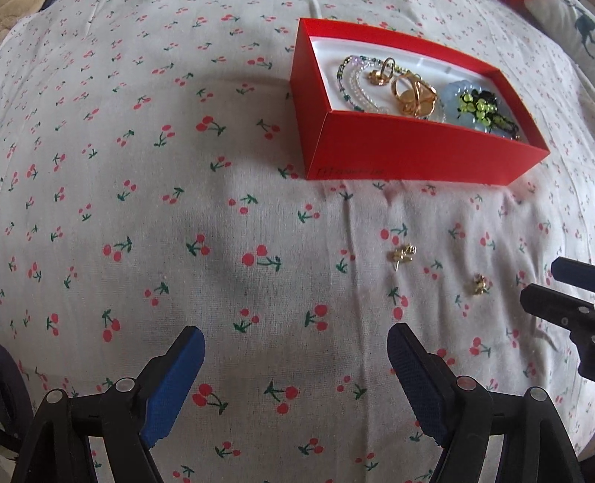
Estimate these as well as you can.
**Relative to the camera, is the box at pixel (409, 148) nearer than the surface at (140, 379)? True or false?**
False

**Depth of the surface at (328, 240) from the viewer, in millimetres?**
Roughly 154 mm

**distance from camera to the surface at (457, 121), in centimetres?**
Roughly 15.0 cm

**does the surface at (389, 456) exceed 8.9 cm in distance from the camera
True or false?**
True

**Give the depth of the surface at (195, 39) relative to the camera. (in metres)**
Roughly 0.189 m

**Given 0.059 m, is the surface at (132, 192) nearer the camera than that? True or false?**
False

